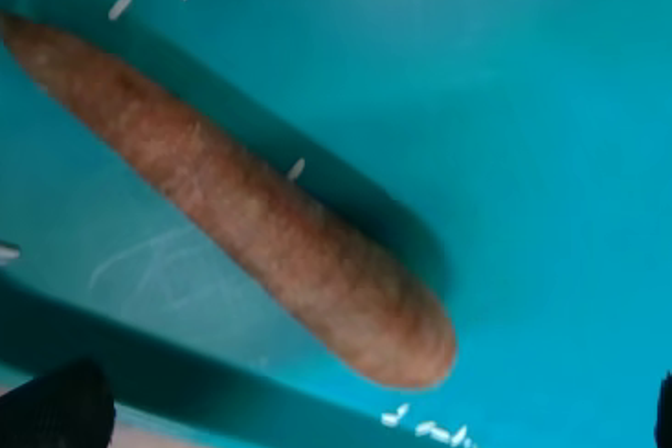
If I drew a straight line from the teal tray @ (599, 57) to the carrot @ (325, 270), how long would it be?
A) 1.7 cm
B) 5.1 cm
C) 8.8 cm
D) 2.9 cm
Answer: C
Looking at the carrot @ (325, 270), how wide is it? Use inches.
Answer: 0.7 in.
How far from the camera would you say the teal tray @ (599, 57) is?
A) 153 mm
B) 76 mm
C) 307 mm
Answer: A
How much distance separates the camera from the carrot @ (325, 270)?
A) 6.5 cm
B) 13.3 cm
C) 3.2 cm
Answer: B
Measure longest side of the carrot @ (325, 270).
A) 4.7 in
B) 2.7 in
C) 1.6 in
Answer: A
